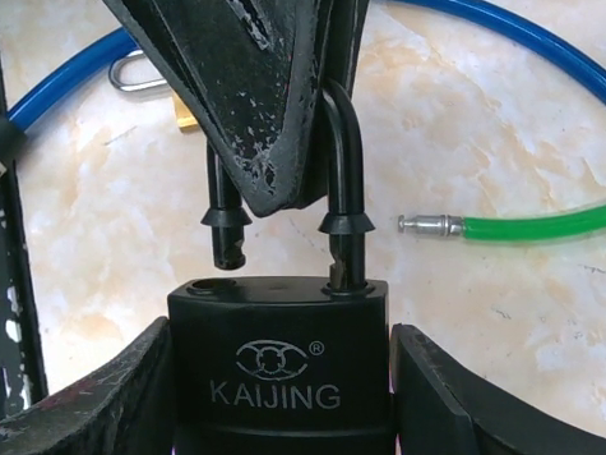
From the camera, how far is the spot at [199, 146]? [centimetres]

30.9

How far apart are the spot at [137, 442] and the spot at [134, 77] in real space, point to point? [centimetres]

27.1

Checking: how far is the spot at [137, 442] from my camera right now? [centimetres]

9.1

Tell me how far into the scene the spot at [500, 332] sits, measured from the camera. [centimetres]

27.5

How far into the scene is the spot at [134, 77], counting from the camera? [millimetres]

323

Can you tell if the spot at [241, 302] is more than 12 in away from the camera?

no

